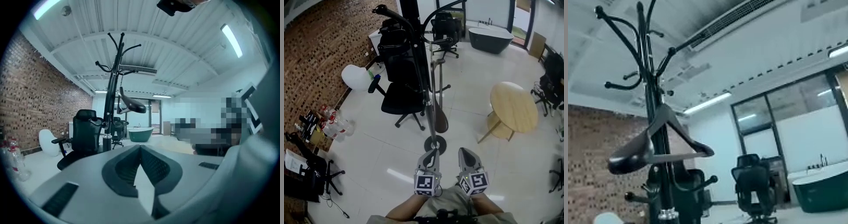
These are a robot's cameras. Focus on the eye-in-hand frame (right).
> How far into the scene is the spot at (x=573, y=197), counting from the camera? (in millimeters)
~3099 mm
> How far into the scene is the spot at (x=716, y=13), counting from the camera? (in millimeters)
~4162 mm
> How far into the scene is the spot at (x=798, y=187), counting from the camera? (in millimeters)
~5264 mm
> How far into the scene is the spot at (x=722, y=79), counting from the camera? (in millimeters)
~7549 mm
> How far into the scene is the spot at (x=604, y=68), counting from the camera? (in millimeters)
~4510 mm
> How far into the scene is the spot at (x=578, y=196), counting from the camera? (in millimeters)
~3249 mm
